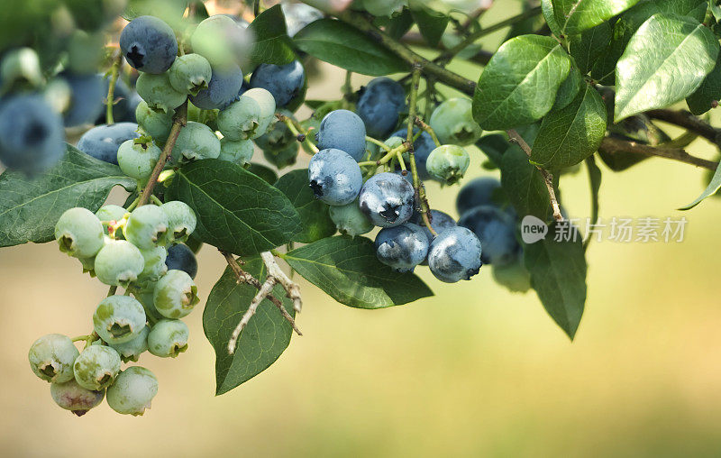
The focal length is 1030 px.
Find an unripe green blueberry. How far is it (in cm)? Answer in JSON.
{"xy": [119, 319], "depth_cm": 21.9}
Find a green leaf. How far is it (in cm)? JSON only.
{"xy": [355, 273], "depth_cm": 25.8}
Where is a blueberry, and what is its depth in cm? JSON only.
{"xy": [107, 141], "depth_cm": 25.1}
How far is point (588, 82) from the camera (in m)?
0.25
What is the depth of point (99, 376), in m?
0.22
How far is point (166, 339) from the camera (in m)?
0.23
